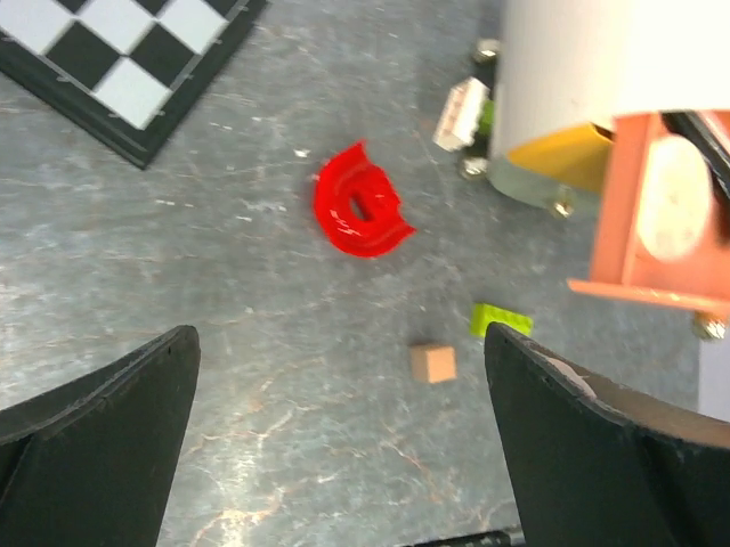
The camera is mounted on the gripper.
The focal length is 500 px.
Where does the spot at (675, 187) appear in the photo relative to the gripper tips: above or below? Above.
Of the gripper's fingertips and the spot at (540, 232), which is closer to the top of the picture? The spot at (540, 232).
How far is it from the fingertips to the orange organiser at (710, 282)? 381 mm.
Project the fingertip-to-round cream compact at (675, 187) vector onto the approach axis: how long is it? 185 mm.
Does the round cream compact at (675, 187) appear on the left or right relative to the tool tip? Right.
